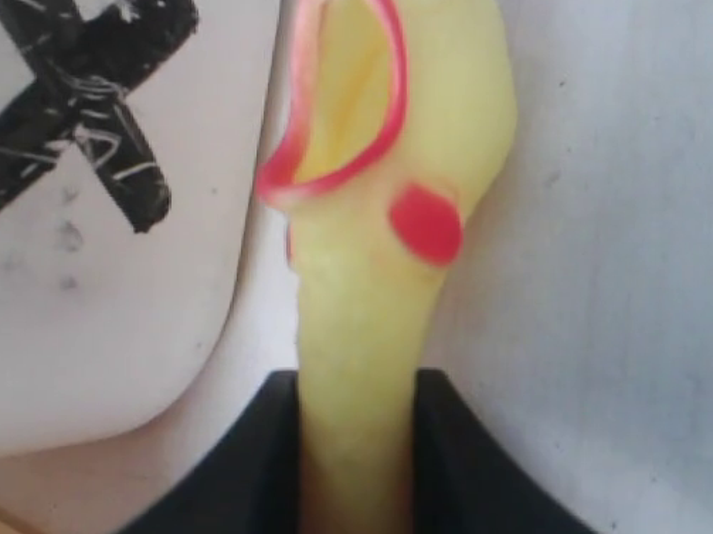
The camera depth at the surface at [194, 400] is 17.9 cm.
The estimated depth of the surface at [34, 136] from the camera is 12.1 cm.
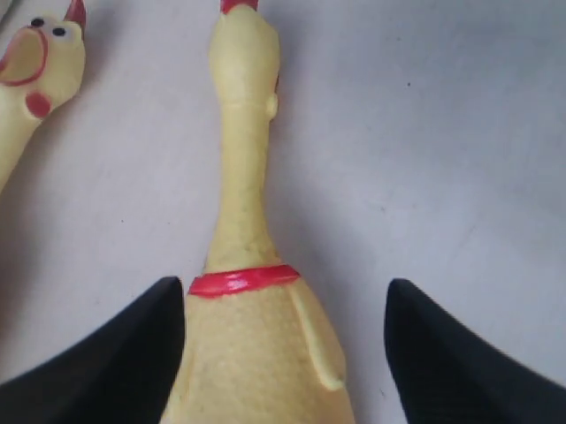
The camera depth at the surface at [532, 194] is 25.1 cm.
The estimated depth of the surface at [45, 378] from the camera is 7.0 cm.
